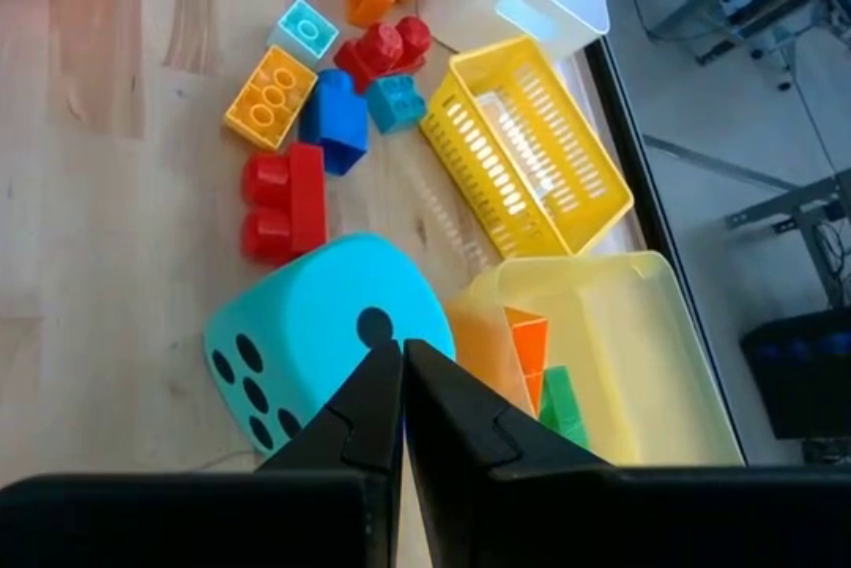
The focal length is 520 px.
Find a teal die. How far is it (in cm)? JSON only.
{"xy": [345, 300], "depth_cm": 20.0}
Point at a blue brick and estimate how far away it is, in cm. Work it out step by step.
Location: (336, 111)
Endpoints: (334, 70), (334, 174)
Span in pixels = 174 − 70 = 104 px
Physical span ≈ 6.2 cm
Depth = focal length × physical span / span in pixels = 520 × 6.2 / 104 = 31.0 cm
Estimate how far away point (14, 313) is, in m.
0.21
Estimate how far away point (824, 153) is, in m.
3.57
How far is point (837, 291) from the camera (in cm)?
239.1
